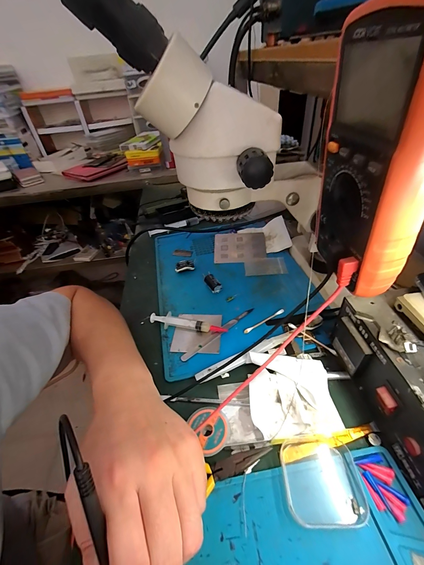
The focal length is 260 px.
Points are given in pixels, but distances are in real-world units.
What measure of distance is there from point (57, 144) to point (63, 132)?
6.6 cm

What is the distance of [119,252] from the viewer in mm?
966

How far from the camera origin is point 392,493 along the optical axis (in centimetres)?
21.7

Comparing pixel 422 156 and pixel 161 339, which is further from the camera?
pixel 161 339

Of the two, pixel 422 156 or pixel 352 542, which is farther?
pixel 352 542

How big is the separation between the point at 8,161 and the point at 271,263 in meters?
1.00

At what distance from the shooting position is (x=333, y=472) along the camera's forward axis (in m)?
0.23

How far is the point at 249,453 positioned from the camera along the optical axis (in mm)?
243

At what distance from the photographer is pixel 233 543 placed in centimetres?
20.5

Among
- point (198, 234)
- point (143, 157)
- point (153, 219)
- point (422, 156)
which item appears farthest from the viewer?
point (143, 157)

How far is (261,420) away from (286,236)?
0.33 meters

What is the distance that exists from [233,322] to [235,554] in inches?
9.13

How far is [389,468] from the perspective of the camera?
22.7cm

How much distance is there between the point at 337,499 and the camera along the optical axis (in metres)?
0.22

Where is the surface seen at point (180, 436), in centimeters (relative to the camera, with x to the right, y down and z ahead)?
(-2.3, 11.5, 19.0)

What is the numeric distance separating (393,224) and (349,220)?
0.04 meters

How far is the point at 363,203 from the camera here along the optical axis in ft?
0.57

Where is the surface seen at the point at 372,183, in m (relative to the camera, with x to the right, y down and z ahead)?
(0.102, -0.063, 0.162)

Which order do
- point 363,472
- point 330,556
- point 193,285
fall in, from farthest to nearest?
point 193,285 → point 363,472 → point 330,556

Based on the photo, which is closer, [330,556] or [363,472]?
[330,556]

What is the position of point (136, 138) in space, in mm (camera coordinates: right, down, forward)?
(-248, -472, 838)

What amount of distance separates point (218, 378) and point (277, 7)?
604mm

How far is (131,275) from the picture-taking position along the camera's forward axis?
0.47 metres
